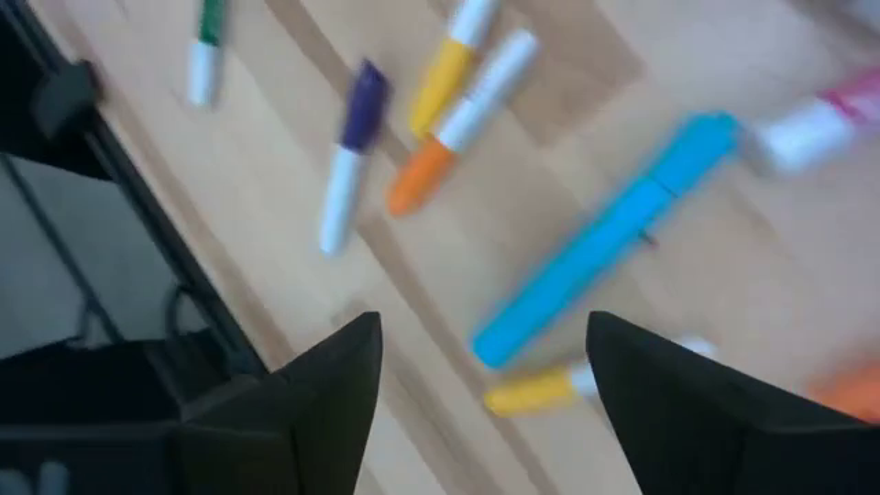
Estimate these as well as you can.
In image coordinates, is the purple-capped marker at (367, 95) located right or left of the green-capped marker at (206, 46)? right
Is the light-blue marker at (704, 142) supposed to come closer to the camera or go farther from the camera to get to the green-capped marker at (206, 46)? farther
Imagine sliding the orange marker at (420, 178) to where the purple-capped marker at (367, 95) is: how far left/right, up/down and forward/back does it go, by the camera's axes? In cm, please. left by 2.2; up by 3.5; forward by 0.3
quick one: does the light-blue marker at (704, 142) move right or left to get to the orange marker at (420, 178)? left
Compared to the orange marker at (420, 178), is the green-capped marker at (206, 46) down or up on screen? up
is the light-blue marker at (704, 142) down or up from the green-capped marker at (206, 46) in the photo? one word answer down
